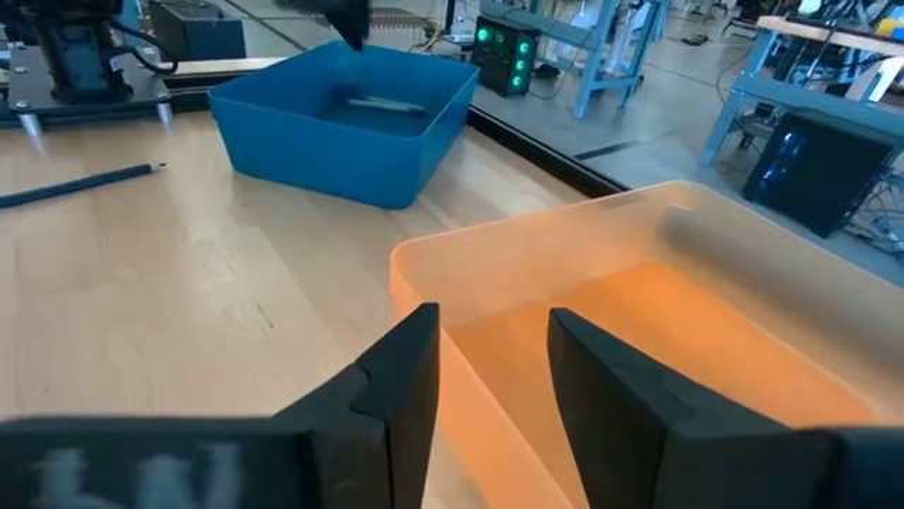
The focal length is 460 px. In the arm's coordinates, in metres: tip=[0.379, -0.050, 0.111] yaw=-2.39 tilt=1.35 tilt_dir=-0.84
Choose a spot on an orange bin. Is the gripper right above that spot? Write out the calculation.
Orange bin: at (726, 297)
Going straight down, the gripper lands: below the picture
Gap right in the picture ≈ 0.208 m
Gap up in the picture ≈ 0.185 m
Picture right, in the arm's axes = (cos(yaw), sin(yaw)) = (cos(-2.39), sin(-2.39)) = (-0.731, -0.683)
Picture up, in the arm's axes = (-sin(yaw), cos(yaw)) = (0.683, -0.731)
Move = gap right × picture right + gap up × picture up = 0.208 × (-0.731, -0.683) + 0.185 × (0.683, -0.731) = (-0.026, -0.277) m
New position = tip + move = (0.379, -0.050) + (-0.026, -0.277) = (0.353, -0.327) m
Distance to move = √((-0.026)² + (-0.277)²) = 0.278 m
Lined up (within 0.02 m)? 0.278 ≥ 0.02, so no
